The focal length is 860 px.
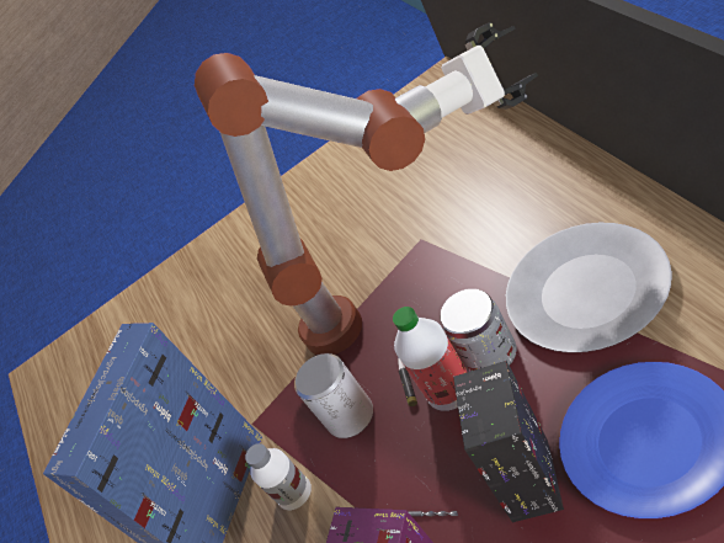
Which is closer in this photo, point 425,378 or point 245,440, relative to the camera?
point 425,378

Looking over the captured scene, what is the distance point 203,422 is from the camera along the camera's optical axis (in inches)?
45.68

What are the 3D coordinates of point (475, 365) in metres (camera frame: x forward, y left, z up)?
(1.154, -0.153, -0.126)

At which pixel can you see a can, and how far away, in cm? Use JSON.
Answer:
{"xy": [334, 395], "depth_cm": 114.0}

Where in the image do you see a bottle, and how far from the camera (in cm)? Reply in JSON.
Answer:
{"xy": [278, 477], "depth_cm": 112.0}

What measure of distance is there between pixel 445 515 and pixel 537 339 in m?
0.268

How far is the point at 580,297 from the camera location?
1.195 meters

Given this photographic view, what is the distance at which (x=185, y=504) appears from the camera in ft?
3.672

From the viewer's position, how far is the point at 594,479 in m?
1.005

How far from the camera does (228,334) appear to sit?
4.779ft

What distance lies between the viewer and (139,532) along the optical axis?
3.520ft

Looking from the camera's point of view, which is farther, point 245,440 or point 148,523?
point 245,440

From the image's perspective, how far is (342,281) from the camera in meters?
1.424

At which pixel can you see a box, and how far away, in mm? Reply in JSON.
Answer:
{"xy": [156, 450], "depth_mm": 1079}

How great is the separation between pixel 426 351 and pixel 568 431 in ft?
0.655

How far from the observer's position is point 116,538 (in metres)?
1.267

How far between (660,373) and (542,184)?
16.78 inches

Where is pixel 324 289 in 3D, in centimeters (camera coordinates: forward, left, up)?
(128.0, 5.6, -2.8)

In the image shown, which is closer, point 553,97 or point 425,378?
point 425,378

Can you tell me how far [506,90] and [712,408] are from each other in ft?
1.577
